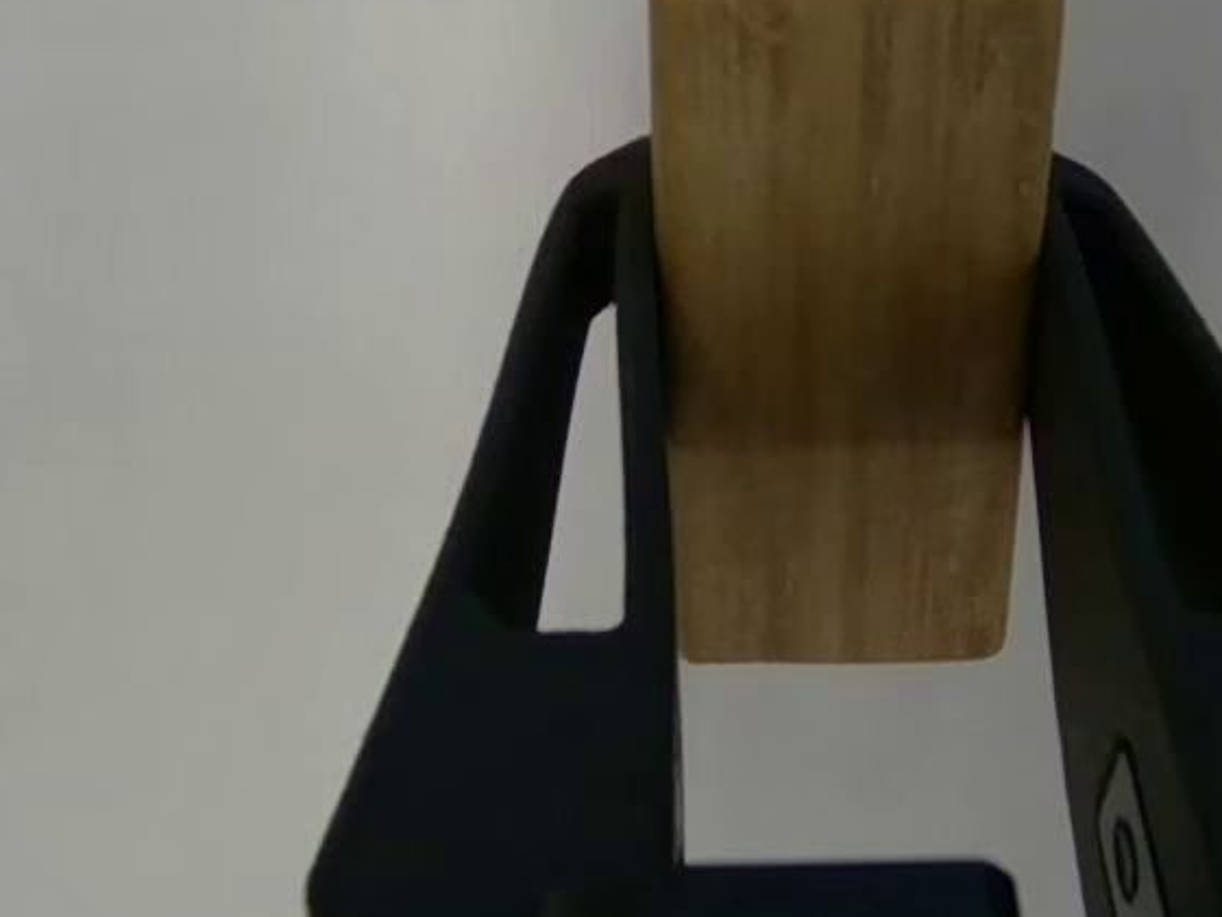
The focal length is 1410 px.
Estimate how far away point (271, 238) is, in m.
0.19
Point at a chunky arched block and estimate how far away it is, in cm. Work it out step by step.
Position in the image: (848, 275)
Opposite edges: (661, 283), (1033, 283)
Apparent size = 1033 - 661 = 372 px
Real size ≈ 2.8 cm
Depth = focal length × real size / apparent size = 1410 × 2.8 / 372 = 10.6 cm
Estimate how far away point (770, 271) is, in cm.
10.7
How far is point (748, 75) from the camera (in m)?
0.10
